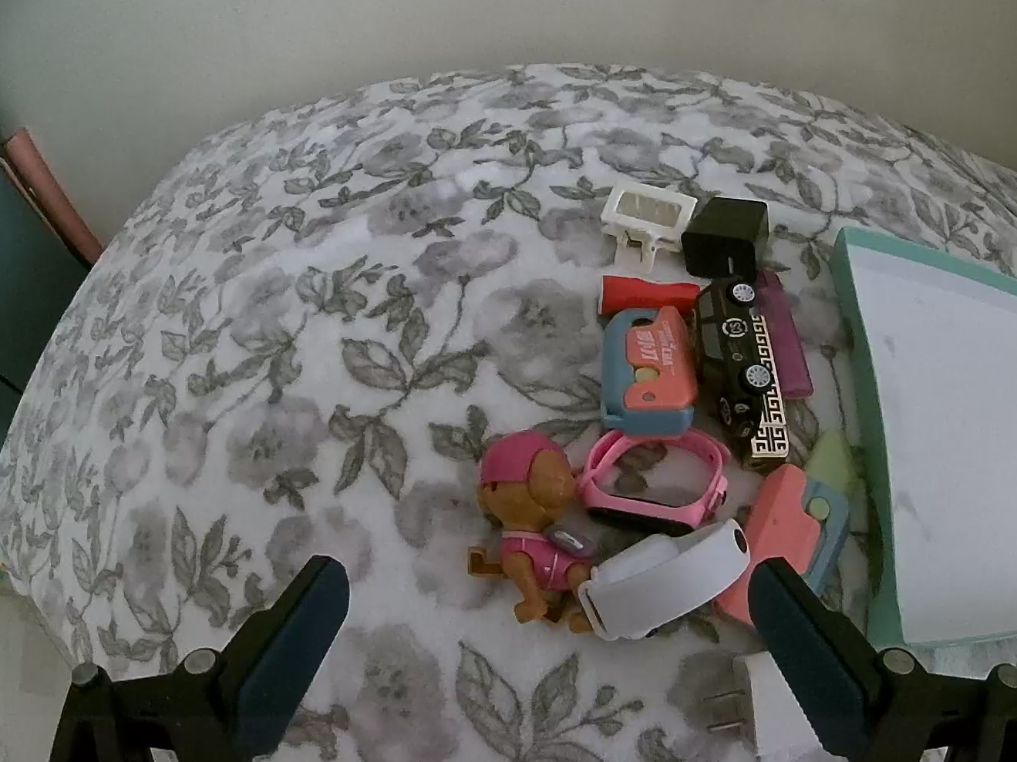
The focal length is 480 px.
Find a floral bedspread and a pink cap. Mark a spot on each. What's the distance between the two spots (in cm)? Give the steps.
Floral bedspread: at (361, 287), depth ≈ 28.6 cm
Pink cap: at (506, 461), depth ≈ 18.4 cm
Gap in the image plane ≈ 14.9 cm
Depth gap = 28.6 - 18.4 = 10.2 cm
Total distance = √(gap in the image plane² + depth gap²) = √(14.9² + 10.2²) = 18.1 cm
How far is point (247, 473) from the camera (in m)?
0.235
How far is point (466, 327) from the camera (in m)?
0.258
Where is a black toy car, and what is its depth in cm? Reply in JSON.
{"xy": [729, 336], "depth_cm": 18.5}
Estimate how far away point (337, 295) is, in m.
0.285
